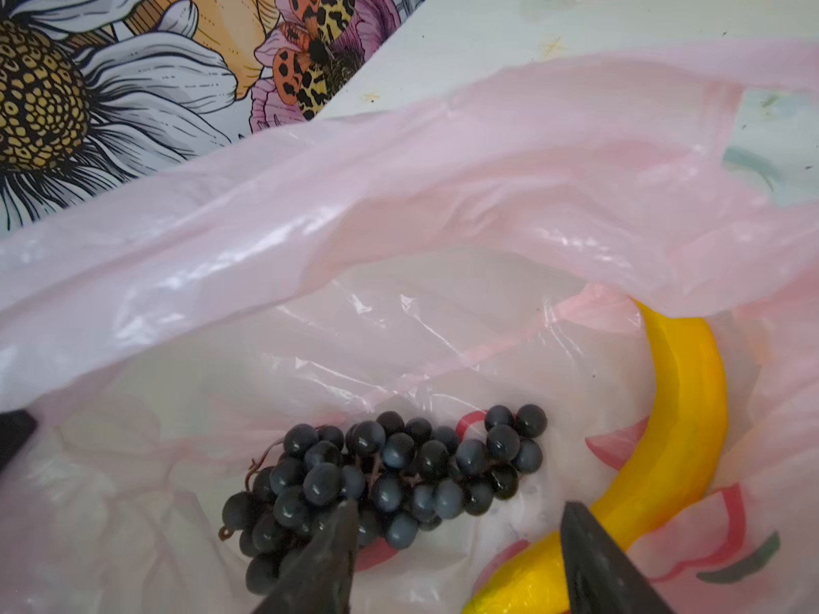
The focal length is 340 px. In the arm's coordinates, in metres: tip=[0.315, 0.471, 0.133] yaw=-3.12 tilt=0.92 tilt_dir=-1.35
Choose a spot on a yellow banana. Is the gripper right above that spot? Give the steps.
Yellow banana: at (680, 420)
Going straight down, the gripper lands at: (498, 509)
Offset right in the image ≈ 0.081 m
Offset up in the image ≈ 0.031 m
Image right, in the arm's axes = (cos(yaw), sin(yaw)) = (cos(-3.12), sin(-3.12)) = (-1.000, -0.022)
Image up, in the arm's axes = (-sin(yaw), cos(yaw)) = (0.022, -1.000)
Move = offset right · image right + offset up · image up = 0.081 · (-1.000, -0.022) + 0.031 · (0.022, -1.000) = (-0.080, -0.033) m
Goal = tip + move = (0.315, 0.471) + (-0.080, -0.033) = (0.235, 0.438) m
Length of the move = √((-0.080)² + (-0.033)²) = 0.087 m
Lined up (within 0.02 m)? 0.087 ≥ 0.02, so no
